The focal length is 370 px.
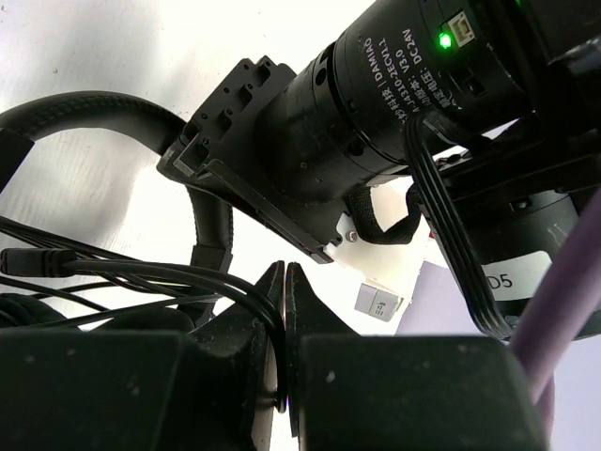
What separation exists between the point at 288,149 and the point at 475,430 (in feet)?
0.439

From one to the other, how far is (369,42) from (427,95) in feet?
0.085

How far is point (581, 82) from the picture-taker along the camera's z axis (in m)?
0.084

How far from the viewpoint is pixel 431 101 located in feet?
0.339

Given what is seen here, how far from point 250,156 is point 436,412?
0.148 meters

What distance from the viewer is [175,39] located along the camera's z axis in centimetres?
28.1

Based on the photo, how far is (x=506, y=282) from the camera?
11.4 cm

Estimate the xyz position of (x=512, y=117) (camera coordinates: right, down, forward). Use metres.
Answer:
(0.058, -0.031, 0.101)

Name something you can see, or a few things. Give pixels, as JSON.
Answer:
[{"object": "thin black cable", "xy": [161, 274]}, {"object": "headband", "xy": [89, 107]}]

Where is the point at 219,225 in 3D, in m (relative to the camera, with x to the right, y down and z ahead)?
(-0.055, -0.004, 0.248)

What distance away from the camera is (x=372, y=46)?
0.111m

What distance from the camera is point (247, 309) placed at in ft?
0.313

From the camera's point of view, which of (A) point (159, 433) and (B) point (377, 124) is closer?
(A) point (159, 433)

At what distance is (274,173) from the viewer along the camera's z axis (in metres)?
0.165

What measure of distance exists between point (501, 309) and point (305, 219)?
3.58 inches

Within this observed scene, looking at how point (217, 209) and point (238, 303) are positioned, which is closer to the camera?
point (238, 303)

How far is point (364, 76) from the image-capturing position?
0.375 feet

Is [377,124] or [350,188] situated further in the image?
[350,188]
